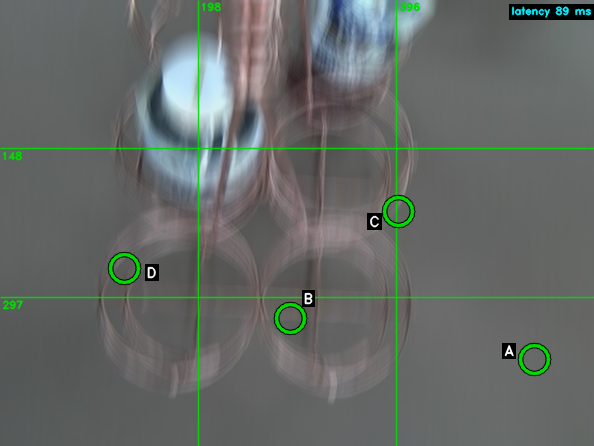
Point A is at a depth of 43.1 cm.
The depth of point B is 42.8 cm.
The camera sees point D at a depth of 42.8 cm.
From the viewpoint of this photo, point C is 44.1 cm away.
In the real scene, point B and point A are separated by 19.3 cm, point to point.
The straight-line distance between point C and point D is 21.7 cm.
